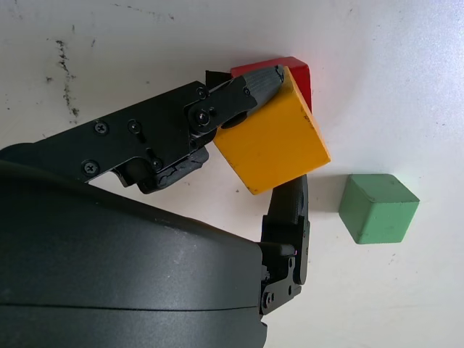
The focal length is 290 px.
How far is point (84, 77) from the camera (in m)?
0.216
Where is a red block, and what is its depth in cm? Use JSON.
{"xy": [299, 68], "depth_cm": 18.4}
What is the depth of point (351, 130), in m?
0.243
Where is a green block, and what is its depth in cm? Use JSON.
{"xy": [378, 208], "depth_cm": 22.8}
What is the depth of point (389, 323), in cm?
35.5
